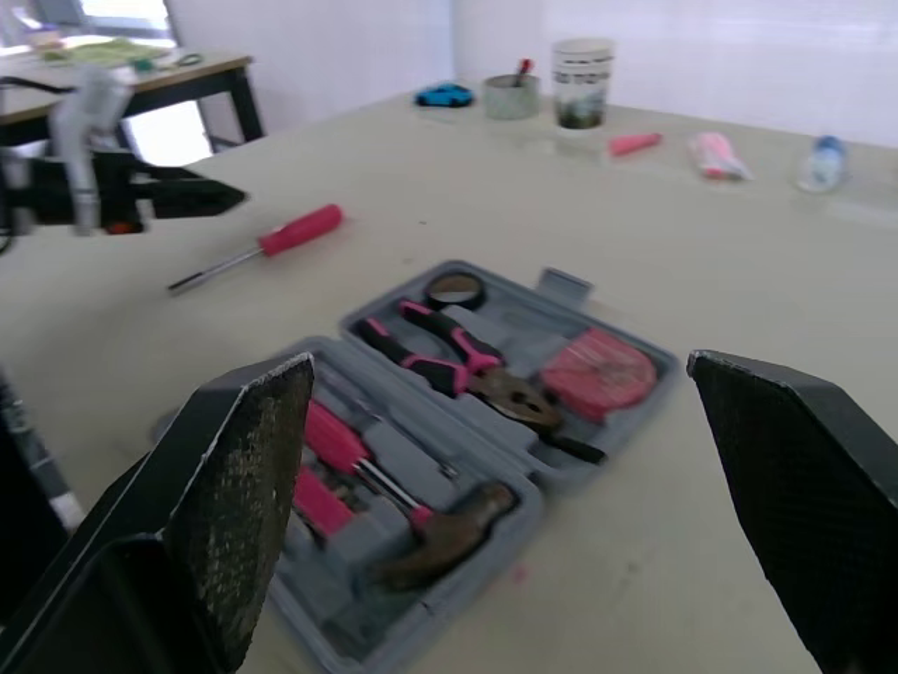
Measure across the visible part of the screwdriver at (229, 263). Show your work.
Actual size ~ 17.4 cm
Edge pixels: (170, 292), (341, 212)
Size in the image = sqrt((341 - 170)**2 + (292 - 212)**2) = 189 px
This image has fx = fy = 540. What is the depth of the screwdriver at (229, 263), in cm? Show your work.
Depth = focal length * actual size / size in the image = 540 * 17.4 / 189 = 49.7 cm
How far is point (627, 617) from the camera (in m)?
0.231
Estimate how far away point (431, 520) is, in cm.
25.5
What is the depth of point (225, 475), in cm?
6.5
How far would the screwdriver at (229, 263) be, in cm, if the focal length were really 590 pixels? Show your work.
Depth = focal length * actual size / size in the image = 590 * 17.4 / 189 = 54.3 cm
